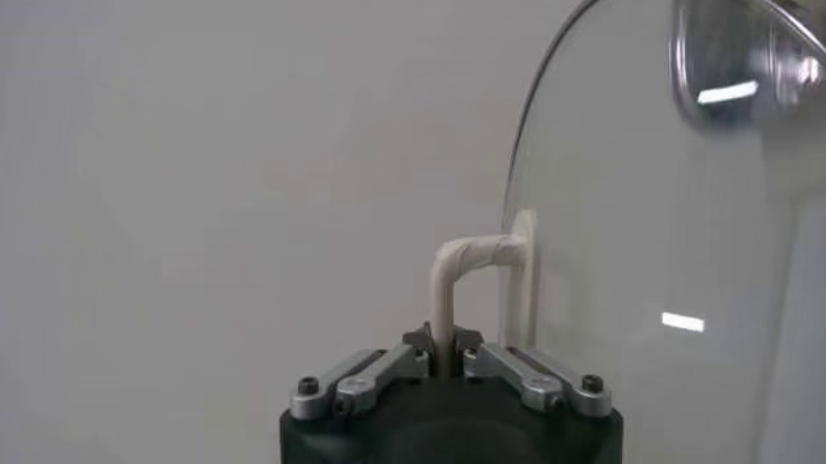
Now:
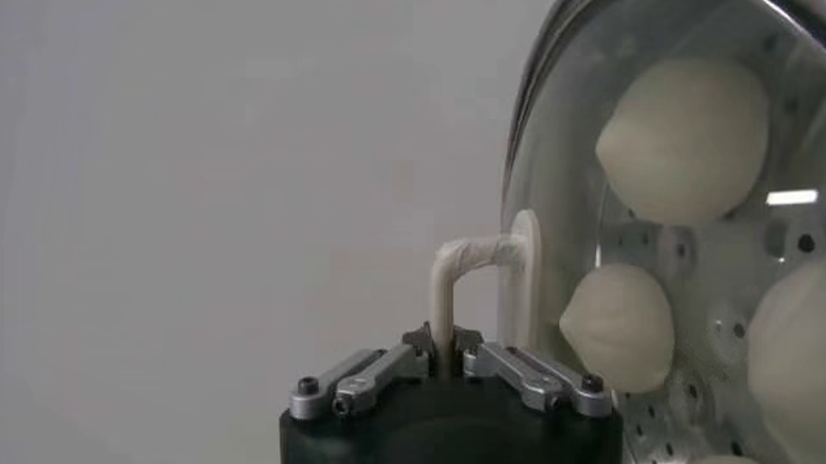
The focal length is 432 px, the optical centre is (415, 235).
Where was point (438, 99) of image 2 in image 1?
out of view
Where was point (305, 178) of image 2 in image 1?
out of view
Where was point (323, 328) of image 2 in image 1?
[480, 91]
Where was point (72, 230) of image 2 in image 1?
out of view
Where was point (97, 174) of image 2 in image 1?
out of view
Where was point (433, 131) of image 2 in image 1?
out of view
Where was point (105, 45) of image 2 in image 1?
out of view
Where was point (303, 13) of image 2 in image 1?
out of view
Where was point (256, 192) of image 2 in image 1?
out of view
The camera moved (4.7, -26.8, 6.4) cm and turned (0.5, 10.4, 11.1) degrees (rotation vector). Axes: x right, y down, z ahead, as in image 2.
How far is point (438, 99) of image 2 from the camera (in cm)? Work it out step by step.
In image 1: out of view, so can't triangulate
Estimated depth ≈ 46.4 cm
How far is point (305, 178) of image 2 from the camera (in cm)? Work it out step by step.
In image 1: out of view, so can't triangulate
Estimated depth ≈ 45.7 cm
